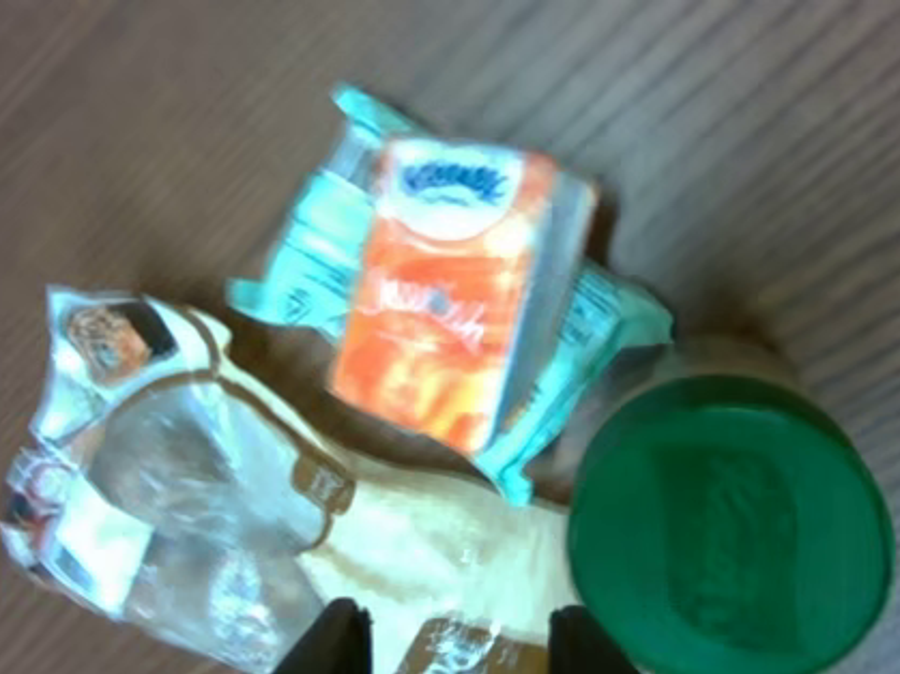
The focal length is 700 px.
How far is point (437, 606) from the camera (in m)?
0.221
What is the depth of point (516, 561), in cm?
22.2
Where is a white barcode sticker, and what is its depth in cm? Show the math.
Location: (93, 557)
Opposite edges: (79, 593), (113, 507)
Size in pixels = sqrt((113 - 79)^2 + (593 - 507)^2) = 92 px
Physical size ≈ 3.0 cm
Depth = focal length * physical size / size in pixels = 700 * 3.0 / 92 = 22.8 cm
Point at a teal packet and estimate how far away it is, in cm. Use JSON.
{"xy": [619, 320], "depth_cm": 19.0}
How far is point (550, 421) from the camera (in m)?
0.195
